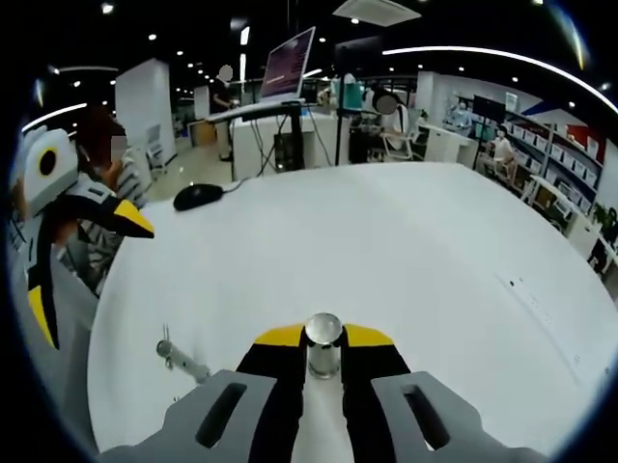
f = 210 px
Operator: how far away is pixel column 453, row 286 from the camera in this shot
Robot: 21 centimetres
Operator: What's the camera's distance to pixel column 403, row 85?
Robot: 442 centimetres
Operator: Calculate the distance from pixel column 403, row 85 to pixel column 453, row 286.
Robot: 655 centimetres
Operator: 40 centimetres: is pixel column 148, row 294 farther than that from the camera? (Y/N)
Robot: N
